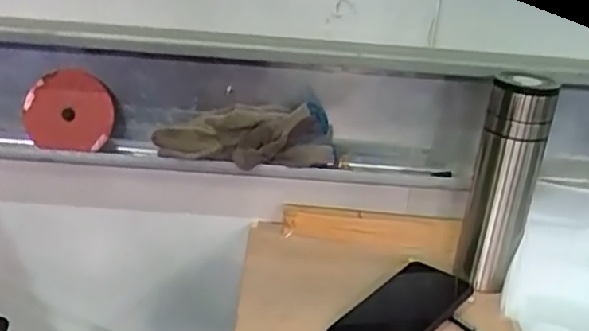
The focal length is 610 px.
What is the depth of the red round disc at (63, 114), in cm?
71.5
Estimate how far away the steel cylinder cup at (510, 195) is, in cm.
67.8
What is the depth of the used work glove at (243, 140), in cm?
71.8
